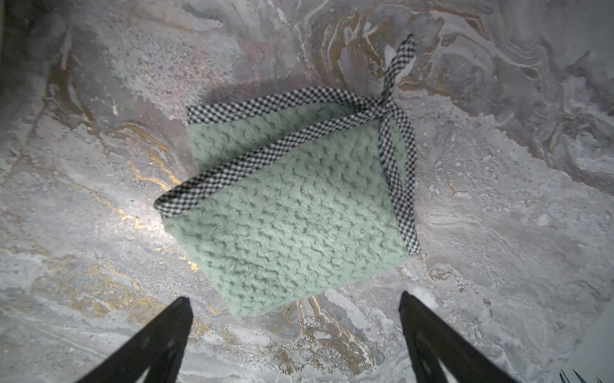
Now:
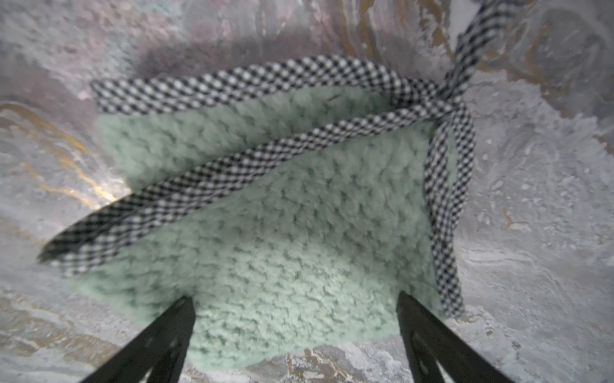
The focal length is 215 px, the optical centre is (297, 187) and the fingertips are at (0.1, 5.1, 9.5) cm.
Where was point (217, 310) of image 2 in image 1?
[250, 265]
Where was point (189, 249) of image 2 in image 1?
[234, 211]
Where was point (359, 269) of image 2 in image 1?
[346, 223]
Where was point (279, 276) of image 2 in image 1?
[292, 231]
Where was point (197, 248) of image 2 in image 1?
[239, 210]
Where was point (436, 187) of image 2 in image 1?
[387, 159]
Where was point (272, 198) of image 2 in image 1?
[287, 173]
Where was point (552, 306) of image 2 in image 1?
[506, 263]
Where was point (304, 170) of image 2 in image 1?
[306, 153]
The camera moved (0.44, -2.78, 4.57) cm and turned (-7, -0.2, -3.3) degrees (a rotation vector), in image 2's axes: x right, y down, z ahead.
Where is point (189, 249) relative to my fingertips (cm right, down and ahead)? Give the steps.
In image 1: (234, 211)
Lens distortion: small
Without the rotation = (234, 211) rotated by (7, 0.2, 3.3) degrees = (235, 181)
Parallax in y = 181 - 249 = -68 px
Pixels from centre = 181 - 187 = -6 px
Depth = (focal length * move down - pixels from centre * move ahead) / parallax = (215 * (-2.78) - (-6) * 4.57) / (-68) = (-597.7 - (-27.42)) / (-68) = -570.28 / (-68) = 8.4 cm
Right of the camera = (x - centre x) * depth / focal length = (189 - 297) * 8.4 / 215 = -4.2 cm
Down from the camera = (y - centre y) * depth / focal length = (249 - 187) * 8.4 / 215 = 2.4 cm
Offset = (right, down, depth) - fingertips = (-4.2, 2.4, 8.4) - (0.1, 5.1, 9.5) = (-4.3, -2.7, -1.1) cm
Between the fingers? no
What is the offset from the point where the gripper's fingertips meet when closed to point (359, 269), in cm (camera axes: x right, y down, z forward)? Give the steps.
In image 1: (346, 223)
Lens distortion: small
Without the rotation = (346, 223) rotated by (7, 0.2, 3.3) degrees = (345, 199)
Parallax in y = 199 - 269 = -70 px
Pixels from centre = 199 - 187 = 12 px
Depth = (focal length * move down - pixels from centre * move ahead) / parallax = (215 * (-2.78) - 12 * 4.57) / (-70) = (-597.7 - 54.84) / (-70) = -652.54 / (-70) = 9.3 cm
Right of the camera: about 2.7 cm
Down from the camera: about 3.3 cm
Offset = (right, down, depth) - fingertips = (2.7, 3.3, 9.3) - (0.1, 5.1, 9.5) = (2.6, -1.8, -0.2) cm
Between the fingers? maybe
